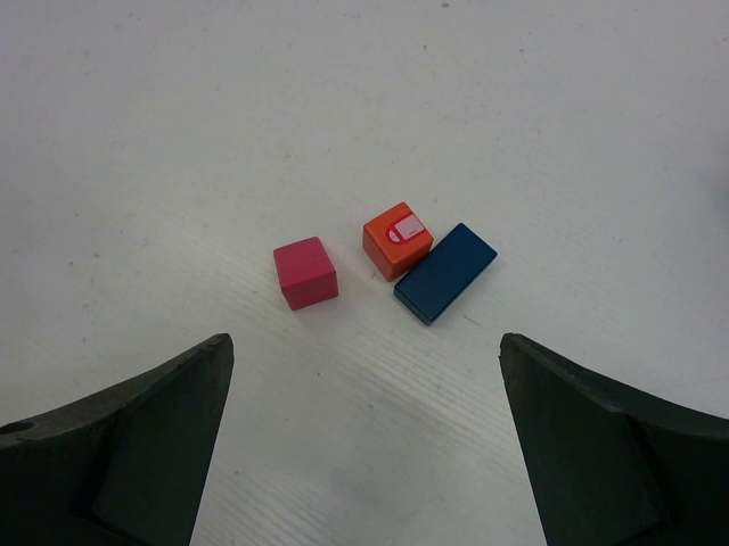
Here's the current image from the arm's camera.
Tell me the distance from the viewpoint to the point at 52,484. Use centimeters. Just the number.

6.4

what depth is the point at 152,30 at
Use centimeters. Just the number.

33.3

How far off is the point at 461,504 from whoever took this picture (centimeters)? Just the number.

23.0

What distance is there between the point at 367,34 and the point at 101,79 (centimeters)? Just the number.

19.5

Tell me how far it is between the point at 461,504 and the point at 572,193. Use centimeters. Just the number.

20.3

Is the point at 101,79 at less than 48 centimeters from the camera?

yes

